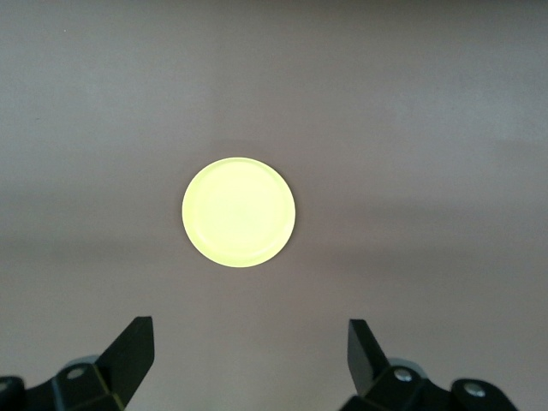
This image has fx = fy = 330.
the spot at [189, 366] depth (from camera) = 0.618 meters.
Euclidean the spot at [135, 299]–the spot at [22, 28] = 0.466 meters.
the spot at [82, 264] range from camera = 0.576 meters.
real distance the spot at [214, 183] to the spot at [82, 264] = 0.277 meters.
